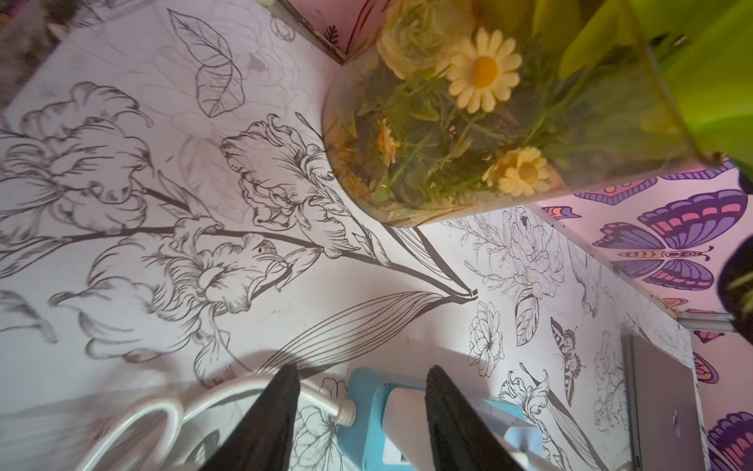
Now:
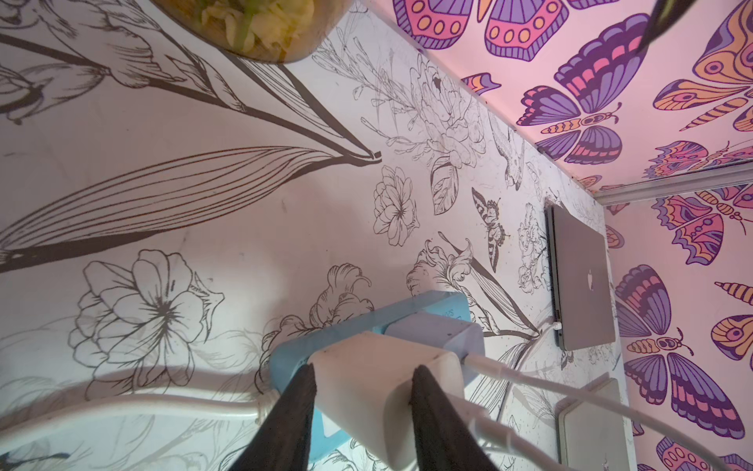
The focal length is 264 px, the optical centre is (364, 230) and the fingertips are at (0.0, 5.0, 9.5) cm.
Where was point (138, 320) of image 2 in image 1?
[317, 433]
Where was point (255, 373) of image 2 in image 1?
out of view
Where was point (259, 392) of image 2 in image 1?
out of view
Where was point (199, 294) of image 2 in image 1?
[350, 416]
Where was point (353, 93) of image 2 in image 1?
[461, 240]
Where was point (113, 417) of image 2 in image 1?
out of view
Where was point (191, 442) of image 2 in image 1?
out of view
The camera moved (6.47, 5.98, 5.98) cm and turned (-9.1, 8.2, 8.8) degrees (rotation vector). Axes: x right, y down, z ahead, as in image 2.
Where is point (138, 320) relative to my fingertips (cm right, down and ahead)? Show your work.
Match in image 1: (317, 433)
Lens distortion: small
Without the rotation = (317, 433) rotated by (9.1, -8.2, -8.8) degrees = (310, 384)
Shift in x = 310 - 138 = 172 px
Pixels from centre = 310 - 364 = -54 px
Depth = (focal length * move right - pixels from centre * move ahead) / shift = (264 * 6.47 - (-54) * 5.98) / 172 = (1708.08 - (-322.92)) / 172 = 2031 / 172 = 11.8 cm
Right of the camera ≈ -10.1 cm
Down from the camera ≈ 3.8 cm
From the fingertips = (right, down, depth) - fingertips = (-10.1, 3.8, 11.8) - (0.0, 5.0, 9.5) = (-10.1, -1.2, 2.3) cm
Between the fingers? no
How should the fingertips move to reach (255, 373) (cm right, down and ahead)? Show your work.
Match in image 1: out of view, so can't triangulate
Estimated depth ≈ 14.7 cm
Right of the camera ≈ -6.0 cm
Down from the camera ≈ 7.4 cm
From the fingertips = (right, down, depth) - fingertips = (-6.0, 7.4, 14.7) - (0.0, 5.0, 9.5) = (-6.0, 2.4, 5.2) cm
Between the fingers? no
